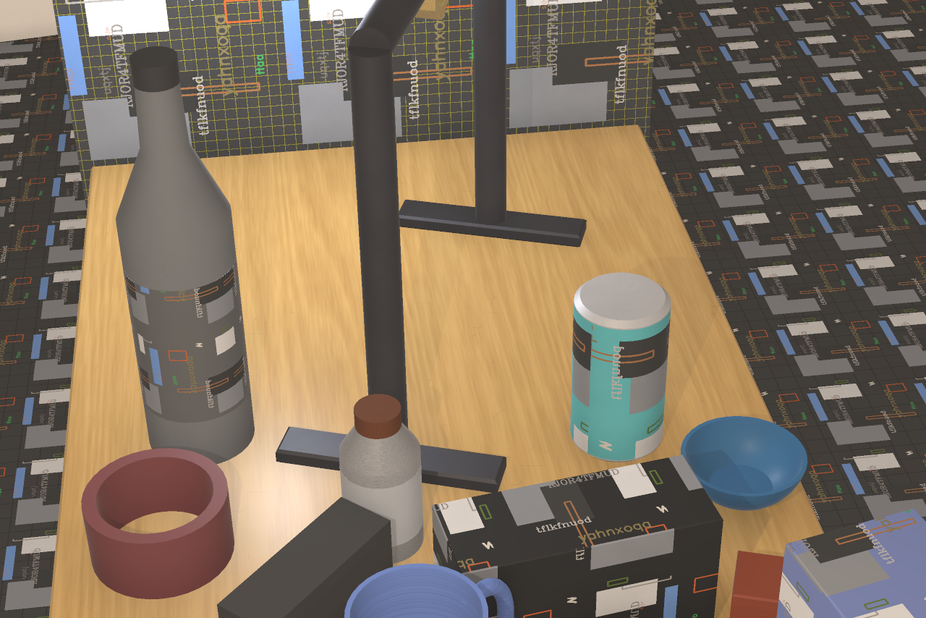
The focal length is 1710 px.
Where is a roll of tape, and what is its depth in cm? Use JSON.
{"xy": [161, 553], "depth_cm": 108.0}
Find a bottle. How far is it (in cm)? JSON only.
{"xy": [181, 278], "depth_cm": 112.0}
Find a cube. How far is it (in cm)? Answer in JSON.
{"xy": [756, 585], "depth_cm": 104.4}
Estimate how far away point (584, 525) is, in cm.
102.0
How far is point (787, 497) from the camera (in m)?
1.174
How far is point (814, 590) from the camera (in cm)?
83.0
